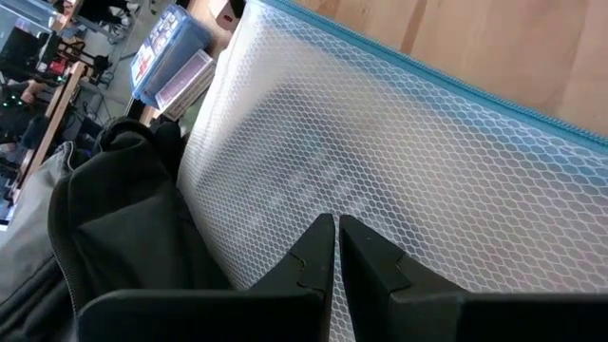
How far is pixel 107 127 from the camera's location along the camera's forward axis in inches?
11.89

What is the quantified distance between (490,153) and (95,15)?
194.72 inches

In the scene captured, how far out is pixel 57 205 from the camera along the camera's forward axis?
0.768 feet

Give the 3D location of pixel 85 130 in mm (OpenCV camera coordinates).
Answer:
(-2066, -403, 2856)

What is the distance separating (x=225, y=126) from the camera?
23.4cm

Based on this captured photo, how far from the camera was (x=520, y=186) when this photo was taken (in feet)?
0.478

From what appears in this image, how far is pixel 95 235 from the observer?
219 millimetres

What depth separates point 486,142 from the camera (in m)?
0.157

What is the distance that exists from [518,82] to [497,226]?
0.078 m

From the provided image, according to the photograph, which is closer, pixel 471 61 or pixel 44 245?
pixel 471 61

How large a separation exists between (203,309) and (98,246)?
0.226 metres

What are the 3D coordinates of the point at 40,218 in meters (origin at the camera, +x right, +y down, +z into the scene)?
(-0.246, 0.042, 0.281)

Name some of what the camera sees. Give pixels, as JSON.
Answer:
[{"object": "mesh pouch", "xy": [381, 162]}]

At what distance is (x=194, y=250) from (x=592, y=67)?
242 millimetres

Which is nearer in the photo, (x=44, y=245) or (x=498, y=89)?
(x=498, y=89)

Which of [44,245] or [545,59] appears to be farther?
[44,245]

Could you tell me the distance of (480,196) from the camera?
15.4 centimetres

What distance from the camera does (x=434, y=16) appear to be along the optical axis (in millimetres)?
208
